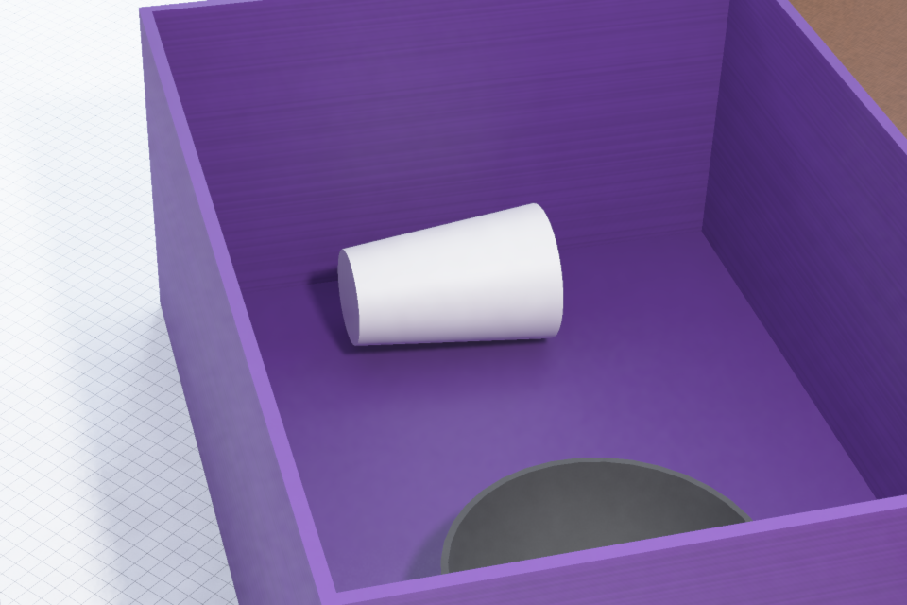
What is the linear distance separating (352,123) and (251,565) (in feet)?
0.92

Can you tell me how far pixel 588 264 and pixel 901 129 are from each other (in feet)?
4.56

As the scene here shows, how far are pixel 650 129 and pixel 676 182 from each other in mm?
40

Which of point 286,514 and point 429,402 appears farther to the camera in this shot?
point 429,402

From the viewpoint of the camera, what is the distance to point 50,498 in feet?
2.97

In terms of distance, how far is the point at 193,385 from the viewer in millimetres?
918

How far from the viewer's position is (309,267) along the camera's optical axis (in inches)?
40.67

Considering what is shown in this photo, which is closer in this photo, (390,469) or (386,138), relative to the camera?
(390,469)

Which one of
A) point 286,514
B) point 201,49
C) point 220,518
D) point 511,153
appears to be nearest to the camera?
point 286,514

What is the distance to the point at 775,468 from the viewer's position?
3.059 feet

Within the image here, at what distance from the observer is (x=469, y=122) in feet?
3.30

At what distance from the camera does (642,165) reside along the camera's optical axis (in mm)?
1052

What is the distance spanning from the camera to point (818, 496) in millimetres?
917

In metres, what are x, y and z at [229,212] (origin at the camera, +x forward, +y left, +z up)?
(1.000, 0.112, 0.045)

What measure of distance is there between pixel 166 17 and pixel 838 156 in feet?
1.03

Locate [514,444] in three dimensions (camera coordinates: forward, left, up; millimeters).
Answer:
(941, -29, -67)

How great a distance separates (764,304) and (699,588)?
0.38 meters

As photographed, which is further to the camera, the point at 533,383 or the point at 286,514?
the point at 533,383

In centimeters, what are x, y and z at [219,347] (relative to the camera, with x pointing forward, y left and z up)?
(79.4, 9.3, -1.8)

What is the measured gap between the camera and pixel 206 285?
810mm

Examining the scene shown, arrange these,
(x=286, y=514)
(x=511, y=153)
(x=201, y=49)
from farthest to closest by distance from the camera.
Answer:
(x=511, y=153) > (x=201, y=49) > (x=286, y=514)

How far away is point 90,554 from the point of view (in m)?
0.88

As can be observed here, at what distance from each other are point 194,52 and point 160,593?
0.26 m
